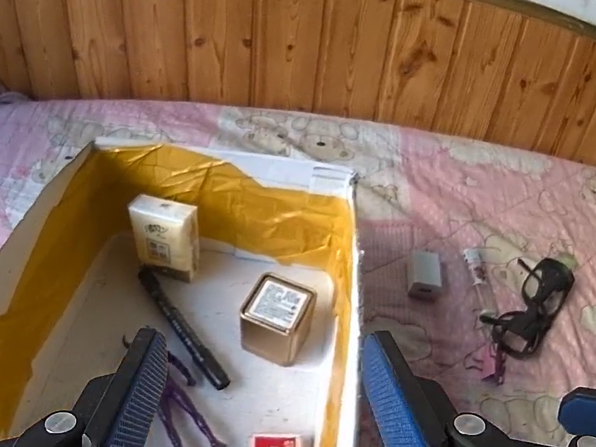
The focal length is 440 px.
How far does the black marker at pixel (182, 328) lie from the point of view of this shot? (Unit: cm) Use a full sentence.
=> Seen from the camera, the black marker at pixel (182, 328) lies at a depth of 34.2 cm.
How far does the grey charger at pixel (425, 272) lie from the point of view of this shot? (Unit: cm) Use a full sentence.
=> Seen from the camera, the grey charger at pixel (425, 272) lies at a depth of 39.0 cm.
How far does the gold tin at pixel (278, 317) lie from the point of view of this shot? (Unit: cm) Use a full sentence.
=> Seen from the camera, the gold tin at pixel (278, 317) lies at a depth of 31.2 cm.
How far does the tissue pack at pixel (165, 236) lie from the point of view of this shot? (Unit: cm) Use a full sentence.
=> Seen from the camera, the tissue pack at pixel (165, 236) lies at a depth of 35.7 cm.
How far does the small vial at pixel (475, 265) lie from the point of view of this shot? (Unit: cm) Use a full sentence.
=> Seen from the camera, the small vial at pixel (475, 265) lies at a depth of 41.0 cm.
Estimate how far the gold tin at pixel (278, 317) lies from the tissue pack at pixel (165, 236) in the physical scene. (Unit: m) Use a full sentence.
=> In the real scene, the tissue pack at pixel (165, 236) and the gold tin at pixel (278, 317) are separated by 0.117 m, point to point.
